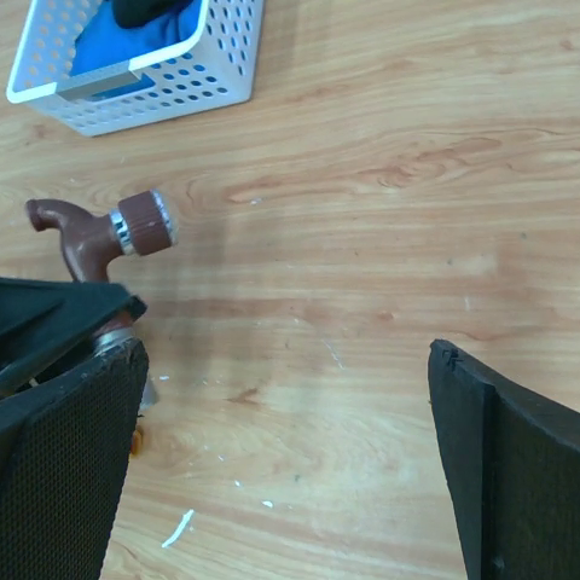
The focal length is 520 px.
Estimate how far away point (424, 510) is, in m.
0.29
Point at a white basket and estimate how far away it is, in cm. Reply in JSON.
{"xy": [198, 69], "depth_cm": 39.8}
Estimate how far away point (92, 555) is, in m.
0.11
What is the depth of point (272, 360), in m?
0.36
